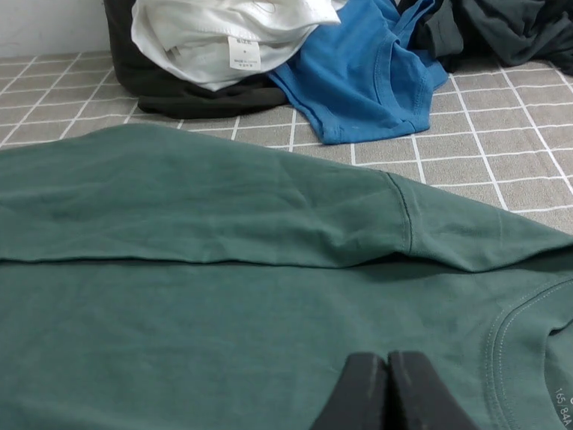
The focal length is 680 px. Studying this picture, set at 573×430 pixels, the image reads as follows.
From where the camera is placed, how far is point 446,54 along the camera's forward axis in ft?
1.917

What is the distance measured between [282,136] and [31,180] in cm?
18.9

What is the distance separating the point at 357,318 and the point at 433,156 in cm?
18.5

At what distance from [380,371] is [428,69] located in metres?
0.512

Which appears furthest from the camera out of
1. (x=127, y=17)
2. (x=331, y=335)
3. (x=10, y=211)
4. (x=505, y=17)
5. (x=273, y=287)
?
(x=127, y=17)

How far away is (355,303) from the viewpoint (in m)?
0.368

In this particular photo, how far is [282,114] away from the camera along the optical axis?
0.589 metres

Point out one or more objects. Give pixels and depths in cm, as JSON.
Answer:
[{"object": "round collar", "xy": [546, 318], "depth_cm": 33.3}]

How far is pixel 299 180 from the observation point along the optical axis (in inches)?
17.92

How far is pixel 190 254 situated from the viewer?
423 mm

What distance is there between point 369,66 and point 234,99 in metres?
0.117

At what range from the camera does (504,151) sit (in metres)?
0.490

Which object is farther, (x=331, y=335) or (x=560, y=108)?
(x=560, y=108)

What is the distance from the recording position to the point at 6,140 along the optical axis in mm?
604

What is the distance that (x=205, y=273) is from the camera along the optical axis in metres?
0.407

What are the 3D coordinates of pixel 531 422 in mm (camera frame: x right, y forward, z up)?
(106, 285, -91)

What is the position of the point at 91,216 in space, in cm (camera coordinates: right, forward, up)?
(-12.9, 47.4, -0.1)

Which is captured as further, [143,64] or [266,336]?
[143,64]
